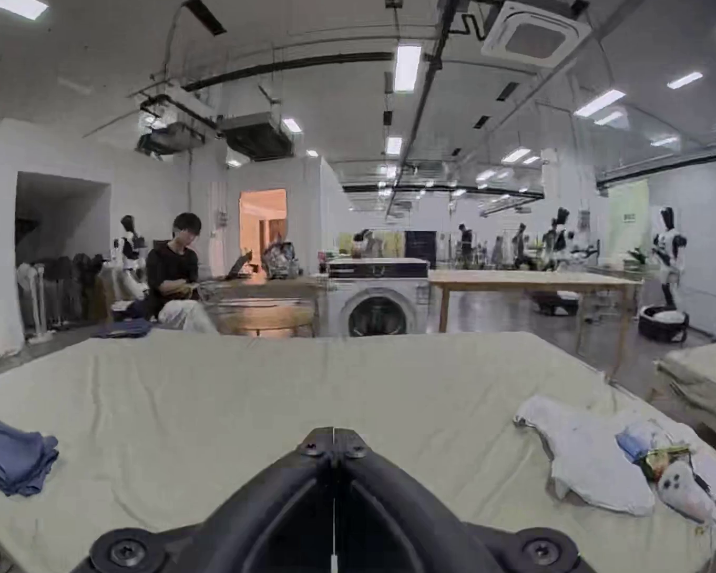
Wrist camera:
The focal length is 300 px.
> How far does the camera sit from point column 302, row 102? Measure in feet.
23.5
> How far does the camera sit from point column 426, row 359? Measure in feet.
3.1
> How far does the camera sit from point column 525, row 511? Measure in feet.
1.0
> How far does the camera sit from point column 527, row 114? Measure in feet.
19.9
